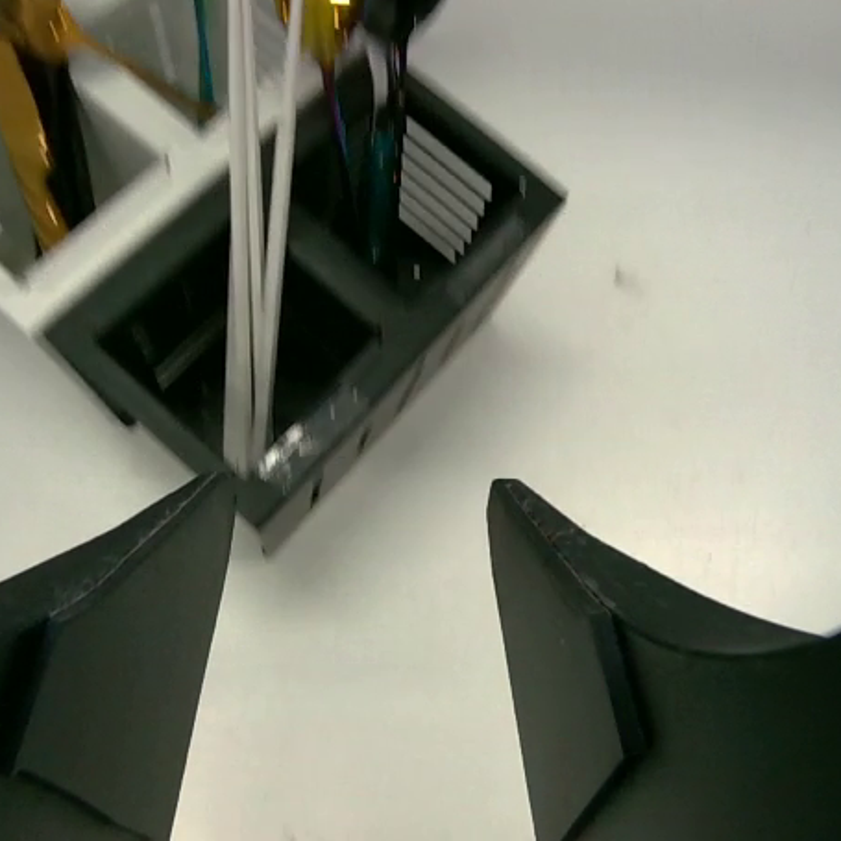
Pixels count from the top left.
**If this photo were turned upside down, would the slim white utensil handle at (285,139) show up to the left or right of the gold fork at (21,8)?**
left

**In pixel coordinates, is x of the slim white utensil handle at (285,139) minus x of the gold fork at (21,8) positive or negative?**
positive

